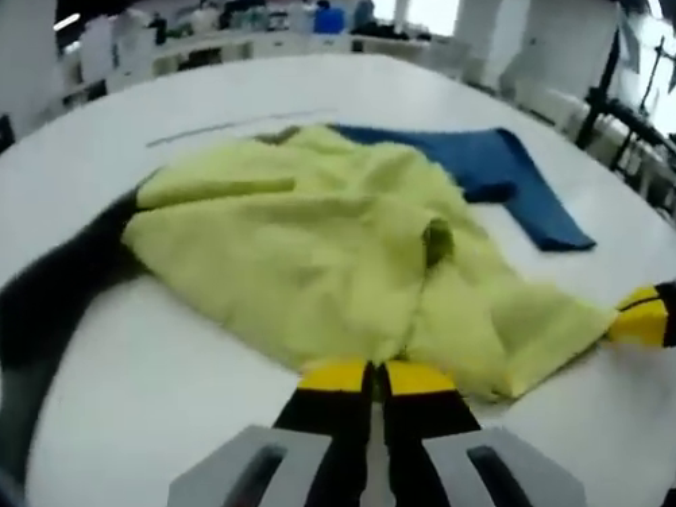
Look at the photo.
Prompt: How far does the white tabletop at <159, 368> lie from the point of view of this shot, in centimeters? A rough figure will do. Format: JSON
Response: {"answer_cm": 12}

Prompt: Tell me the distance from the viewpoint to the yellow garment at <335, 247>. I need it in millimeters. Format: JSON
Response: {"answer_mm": 143}

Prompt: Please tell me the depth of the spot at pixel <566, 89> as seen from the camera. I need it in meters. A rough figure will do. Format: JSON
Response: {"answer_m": 2.66}

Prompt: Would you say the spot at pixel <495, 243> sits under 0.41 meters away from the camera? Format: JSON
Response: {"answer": true}

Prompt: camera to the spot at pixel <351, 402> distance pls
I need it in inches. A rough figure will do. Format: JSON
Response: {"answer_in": 3}

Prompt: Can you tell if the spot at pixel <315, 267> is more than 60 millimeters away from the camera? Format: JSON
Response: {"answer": true}

